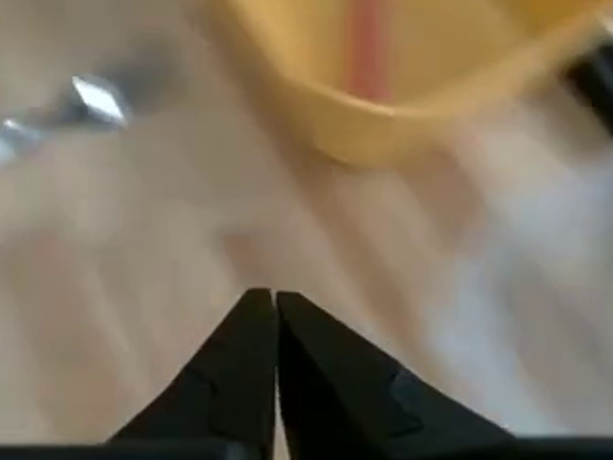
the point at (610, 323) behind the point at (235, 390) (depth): 20.5 centimeters
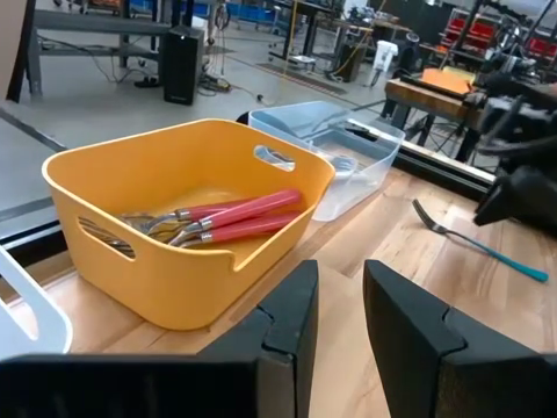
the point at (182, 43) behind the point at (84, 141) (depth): 85.7 centimeters
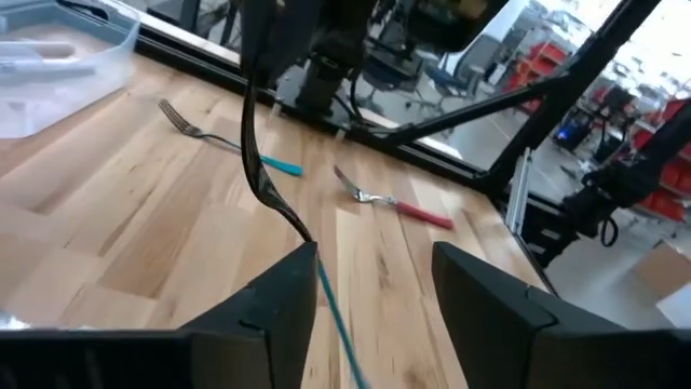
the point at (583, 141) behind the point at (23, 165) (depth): 456.3 centimeters
